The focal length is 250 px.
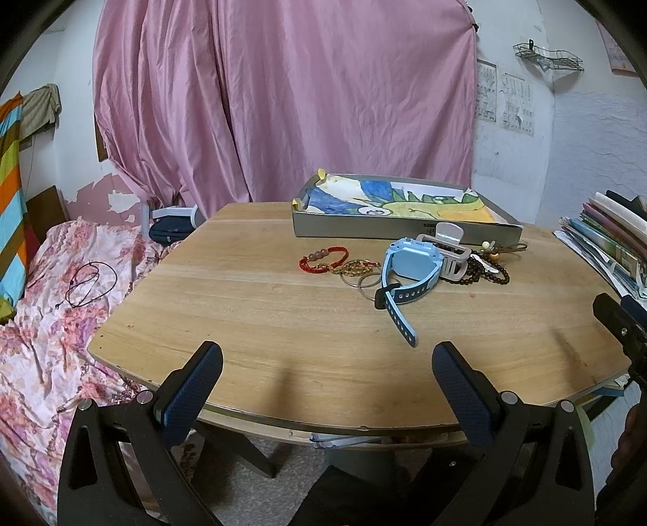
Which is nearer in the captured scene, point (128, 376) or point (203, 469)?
point (128, 376)

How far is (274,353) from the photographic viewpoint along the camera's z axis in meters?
0.18

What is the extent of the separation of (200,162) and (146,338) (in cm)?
76.0

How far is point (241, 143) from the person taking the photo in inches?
31.07

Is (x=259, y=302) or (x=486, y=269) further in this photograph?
(x=486, y=269)

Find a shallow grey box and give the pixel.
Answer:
(404, 232)

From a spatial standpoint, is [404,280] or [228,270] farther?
[228,270]

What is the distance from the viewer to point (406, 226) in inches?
11.99

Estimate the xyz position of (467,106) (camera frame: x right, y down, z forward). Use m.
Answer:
(0.532, -0.621, 0.657)

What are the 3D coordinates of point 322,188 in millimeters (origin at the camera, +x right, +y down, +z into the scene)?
(-5, -174, 497)

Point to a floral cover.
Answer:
[53,308]

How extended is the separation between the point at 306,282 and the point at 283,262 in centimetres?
4.8

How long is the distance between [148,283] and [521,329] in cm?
41.6

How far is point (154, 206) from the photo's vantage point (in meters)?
0.95

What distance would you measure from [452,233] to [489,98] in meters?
0.97

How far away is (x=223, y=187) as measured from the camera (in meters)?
0.82

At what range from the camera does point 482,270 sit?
0.829 feet

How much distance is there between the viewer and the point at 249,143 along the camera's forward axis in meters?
0.79

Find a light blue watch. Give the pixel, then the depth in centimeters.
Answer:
(411, 269), 23.7 centimeters

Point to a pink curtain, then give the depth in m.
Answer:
[283, 97], 0.778 m

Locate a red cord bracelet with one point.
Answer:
(324, 259)

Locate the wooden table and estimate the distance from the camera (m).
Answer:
[251, 316], 0.211 m

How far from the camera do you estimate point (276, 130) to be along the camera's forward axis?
838 millimetres
